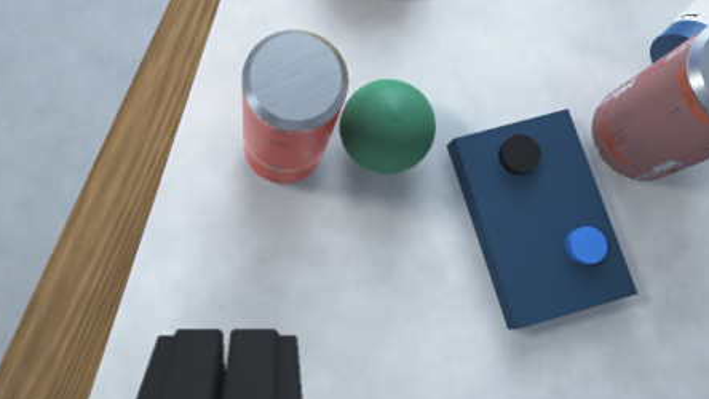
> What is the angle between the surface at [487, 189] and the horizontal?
0°
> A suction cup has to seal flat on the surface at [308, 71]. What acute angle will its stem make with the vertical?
0°
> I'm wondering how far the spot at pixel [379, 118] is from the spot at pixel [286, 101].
10 cm
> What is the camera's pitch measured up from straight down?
13°
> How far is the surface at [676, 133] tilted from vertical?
0°
